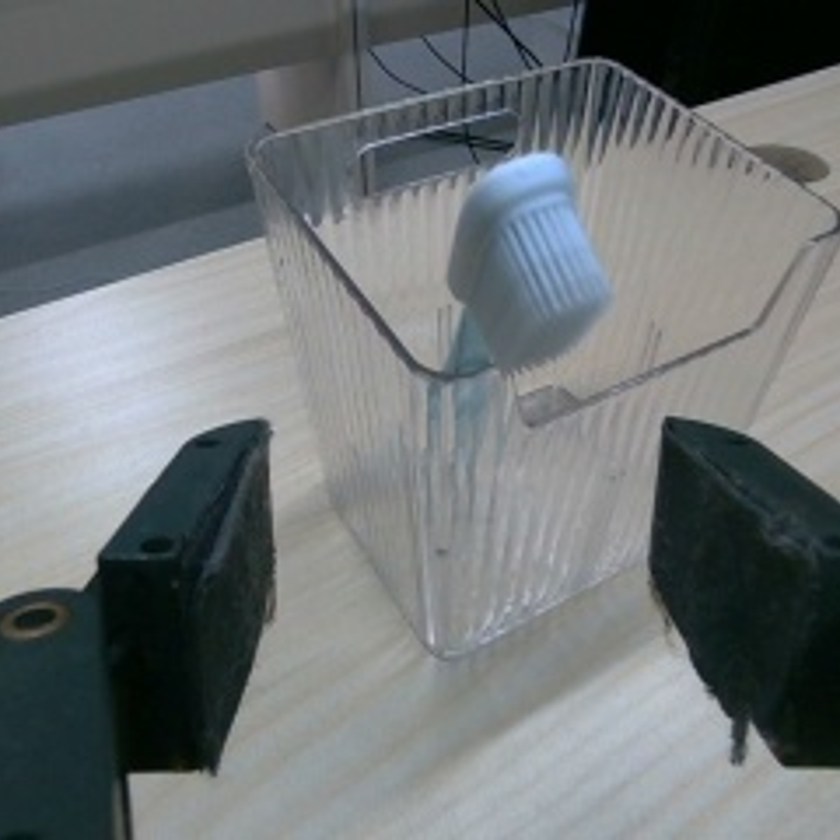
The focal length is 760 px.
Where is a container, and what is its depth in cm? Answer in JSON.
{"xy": [491, 467], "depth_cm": 15.1}
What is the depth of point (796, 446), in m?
0.262
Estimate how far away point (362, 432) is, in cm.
17.6
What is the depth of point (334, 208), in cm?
19.7
